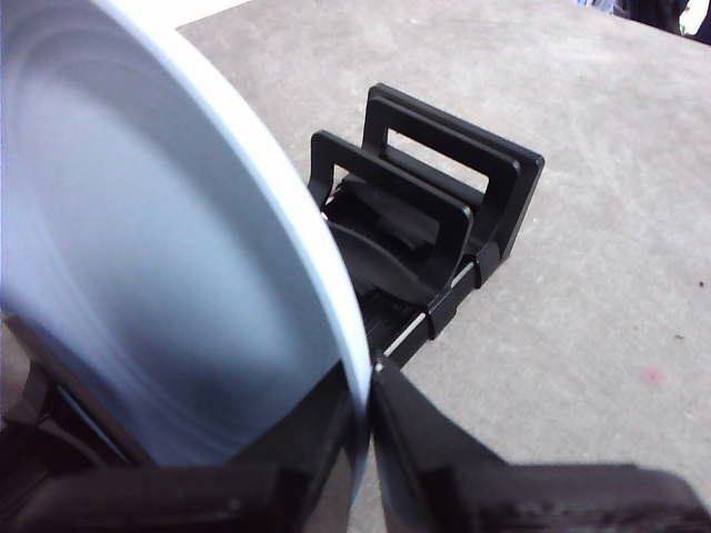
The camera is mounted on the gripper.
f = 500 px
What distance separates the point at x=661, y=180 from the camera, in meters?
0.397 meters
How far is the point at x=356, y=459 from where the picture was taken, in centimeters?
11.4 centimeters
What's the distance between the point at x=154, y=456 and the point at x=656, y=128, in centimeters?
46.4 centimeters
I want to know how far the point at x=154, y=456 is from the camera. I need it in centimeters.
18.5 centimeters
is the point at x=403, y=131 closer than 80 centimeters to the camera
Yes
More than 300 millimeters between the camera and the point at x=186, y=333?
No
